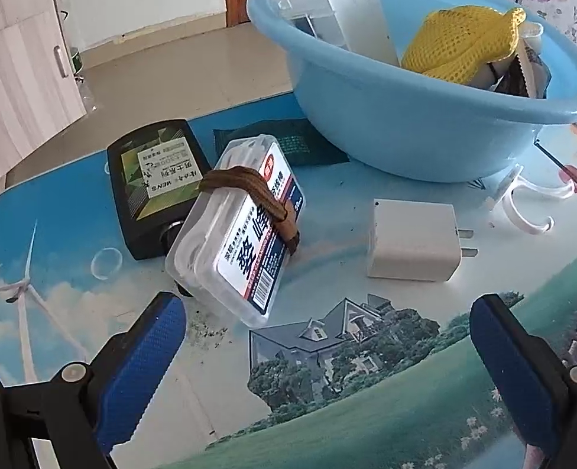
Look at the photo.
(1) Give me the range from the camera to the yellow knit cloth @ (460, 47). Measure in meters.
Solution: The camera is 0.171 m from the yellow knit cloth @ (460, 47).
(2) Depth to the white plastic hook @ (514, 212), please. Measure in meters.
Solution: It's roughly 0.197 m from the lens.
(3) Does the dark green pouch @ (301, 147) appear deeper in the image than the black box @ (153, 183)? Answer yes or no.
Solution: Yes.
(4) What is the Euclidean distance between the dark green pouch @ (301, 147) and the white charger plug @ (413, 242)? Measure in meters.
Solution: ~0.101 m
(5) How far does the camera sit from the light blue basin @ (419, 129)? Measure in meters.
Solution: 0.167 m, roughly.
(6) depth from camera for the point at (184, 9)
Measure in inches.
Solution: Somewhere near 51.2 in.
